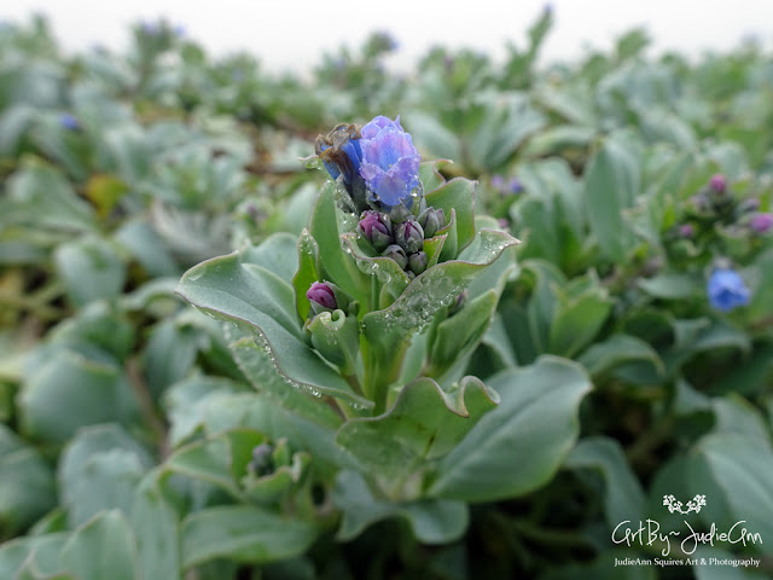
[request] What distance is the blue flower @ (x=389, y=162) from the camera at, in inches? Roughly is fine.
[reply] Measured from the camera, the blue flower @ (x=389, y=162) is 4 inches away.
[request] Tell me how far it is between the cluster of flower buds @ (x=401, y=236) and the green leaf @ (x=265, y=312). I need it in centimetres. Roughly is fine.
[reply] The vector from the cluster of flower buds @ (x=401, y=236) to the green leaf @ (x=265, y=312) has a length of 3 centimetres.
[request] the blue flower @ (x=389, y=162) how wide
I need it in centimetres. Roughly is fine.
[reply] The estimated width of the blue flower @ (x=389, y=162) is 1 centimetre.
